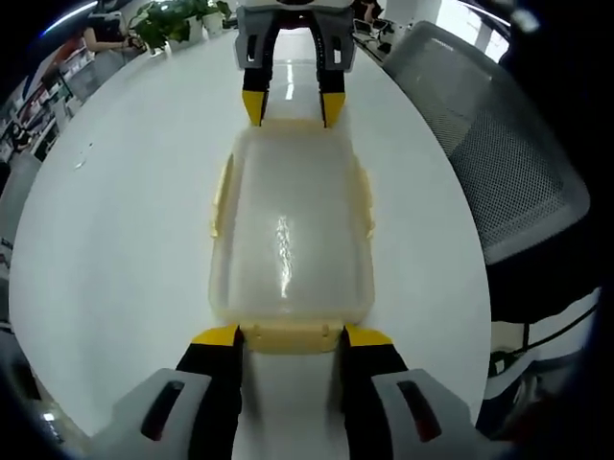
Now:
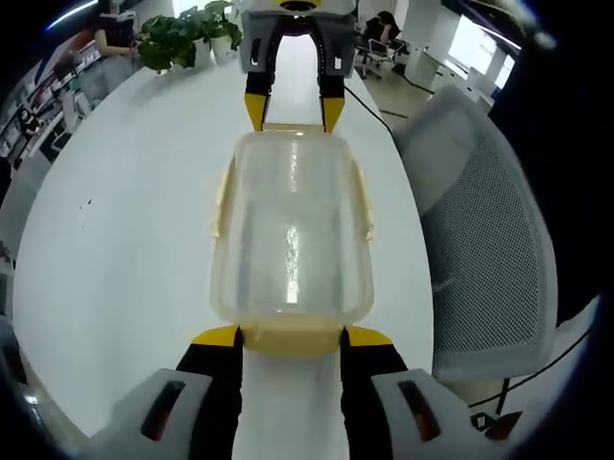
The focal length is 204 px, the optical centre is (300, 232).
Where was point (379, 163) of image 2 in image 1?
[372, 77]
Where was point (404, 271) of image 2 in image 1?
[417, 141]
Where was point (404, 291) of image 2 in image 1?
[423, 156]
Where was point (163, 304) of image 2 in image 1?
[158, 184]
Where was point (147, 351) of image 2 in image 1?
[127, 246]
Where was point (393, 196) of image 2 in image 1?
[390, 95]
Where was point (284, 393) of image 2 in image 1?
[310, 263]
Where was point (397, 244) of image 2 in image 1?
[403, 122]
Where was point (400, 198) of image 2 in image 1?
[397, 97]
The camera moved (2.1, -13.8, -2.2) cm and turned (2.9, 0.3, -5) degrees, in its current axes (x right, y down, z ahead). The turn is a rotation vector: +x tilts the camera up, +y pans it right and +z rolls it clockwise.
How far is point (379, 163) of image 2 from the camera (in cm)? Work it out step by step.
Match in image 1: (372, 77)
Lens distortion: too large to triangulate
Estimated depth ≈ 30.7 cm
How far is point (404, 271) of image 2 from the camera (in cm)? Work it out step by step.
Match in image 1: (417, 141)
Lens distortion: too large to triangulate
Estimated depth ≈ 23.0 cm
